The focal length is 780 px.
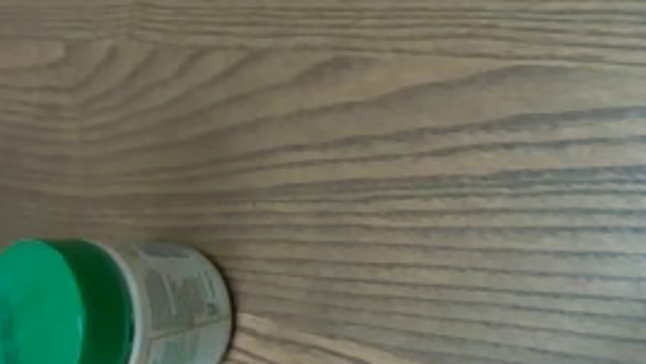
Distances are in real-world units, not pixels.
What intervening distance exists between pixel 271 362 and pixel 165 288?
0.06m

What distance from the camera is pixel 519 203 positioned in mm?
289

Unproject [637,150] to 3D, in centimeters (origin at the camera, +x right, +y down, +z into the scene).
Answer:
(11.1, -1.1, 26.7)

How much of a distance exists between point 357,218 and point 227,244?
0.233 ft

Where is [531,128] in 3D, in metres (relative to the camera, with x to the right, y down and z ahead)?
(0.079, -0.020, 0.290)

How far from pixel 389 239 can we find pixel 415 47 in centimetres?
7.9

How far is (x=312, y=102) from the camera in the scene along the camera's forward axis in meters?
0.35

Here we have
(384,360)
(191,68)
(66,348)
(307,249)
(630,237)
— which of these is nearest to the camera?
(630,237)

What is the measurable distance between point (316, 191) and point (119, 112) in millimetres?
132

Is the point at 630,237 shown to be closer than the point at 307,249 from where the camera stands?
Yes

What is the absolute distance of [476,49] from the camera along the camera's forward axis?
0.31 meters

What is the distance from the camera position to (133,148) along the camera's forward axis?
407 mm

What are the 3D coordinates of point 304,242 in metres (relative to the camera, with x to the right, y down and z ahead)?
(-0.007, 0.027, 0.342)

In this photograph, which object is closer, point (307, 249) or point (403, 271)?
point (403, 271)

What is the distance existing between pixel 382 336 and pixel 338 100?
102 millimetres

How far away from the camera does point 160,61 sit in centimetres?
40.3

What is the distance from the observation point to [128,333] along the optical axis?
11.85 inches

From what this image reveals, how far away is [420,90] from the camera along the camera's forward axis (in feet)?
1.04

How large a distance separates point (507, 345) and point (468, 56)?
0.372ft

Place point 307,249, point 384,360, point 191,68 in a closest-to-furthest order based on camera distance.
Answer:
point 384,360, point 307,249, point 191,68

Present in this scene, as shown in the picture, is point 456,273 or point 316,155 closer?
point 456,273

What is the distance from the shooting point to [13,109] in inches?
18.28

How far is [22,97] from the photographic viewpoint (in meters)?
0.46
